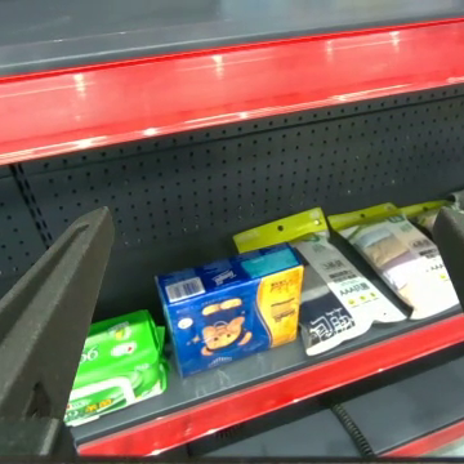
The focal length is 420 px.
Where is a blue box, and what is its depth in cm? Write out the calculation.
Pixel: (232, 298)
Edge pixels: (169, 326), (301, 291)
Span in pixels = √((301 − 169)² + (326 − 291)²) = 137 px
Real span ≈ 15.9 cm
Distance = focal length × real span ÷ span in pixels = 420 × 15.9 ÷ 137 = 48.7 cm
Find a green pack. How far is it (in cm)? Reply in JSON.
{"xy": [123, 366], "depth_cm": 44.2}
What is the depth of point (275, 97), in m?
0.245
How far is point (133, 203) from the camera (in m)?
0.596
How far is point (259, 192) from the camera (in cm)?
66.3
